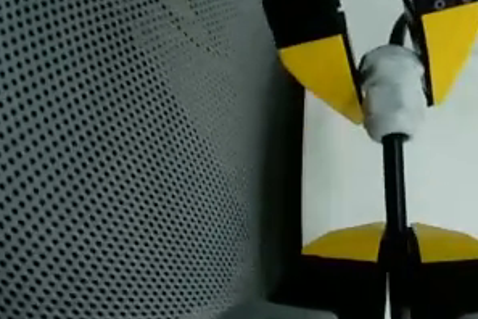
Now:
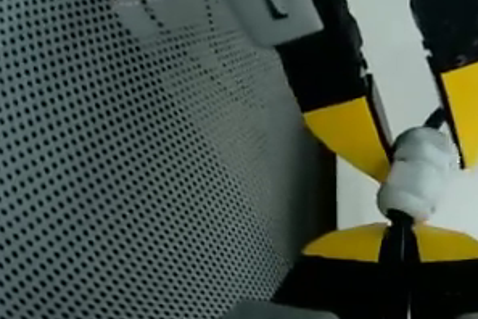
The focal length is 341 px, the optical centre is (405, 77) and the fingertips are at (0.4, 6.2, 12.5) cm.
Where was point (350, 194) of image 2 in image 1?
[316, 143]
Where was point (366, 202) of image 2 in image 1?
[332, 149]
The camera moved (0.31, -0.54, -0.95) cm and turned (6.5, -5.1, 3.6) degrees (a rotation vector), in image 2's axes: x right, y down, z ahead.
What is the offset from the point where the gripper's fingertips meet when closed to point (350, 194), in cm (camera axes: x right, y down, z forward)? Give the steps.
In image 1: (316, 143)
Lens distortion: small
Without the rotation = (316, 143) rotated by (-6.5, 5.1, -3.6) degrees = (351, 187)
Shift in y = 187 − 194 = -7 px, too small to triangulate
Estimated depth ≈ 20.5 cm
Right of the camera ≈ -3.5 cm
Down from the camera ≈ 7.4 cm
From the fingertips = (right, down, depth) − fingertips = (-3.5, 7.4, 20.5) − (0.4, 6.2, 12.5) = (-3.9, 1.2, 8.0) cm
If I closed now, would that point be between the fingertips? no
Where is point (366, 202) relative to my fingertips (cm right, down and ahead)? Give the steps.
In image 1: (332, 149)
Lens distortion: small
Without the rotation = (332, 149) rotated by (-6.5, 5.1, -3.6) degrees = (367, 193)
Shift in y = 193 − 202 = -9 px, too small to triangulate
Estimated depth ≈ 20.3 cm
Right of the camera ≈ -2.5 cm
Down from the camera ≈ 7.9 cm
From the fingertips = (right, down, depth) − fingertips = (-2.5, 7.9, 20.3) − (0.4, 6.2, 12.5) = (-2.9, 1.7, 7.8) cm
If I closed now, would that point be between the fingertips? no
